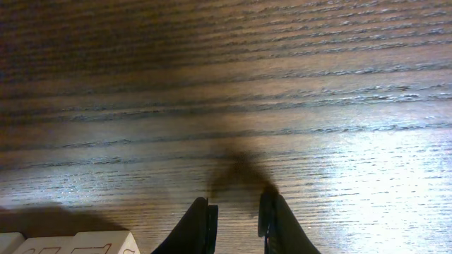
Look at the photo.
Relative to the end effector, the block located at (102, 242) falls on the left.
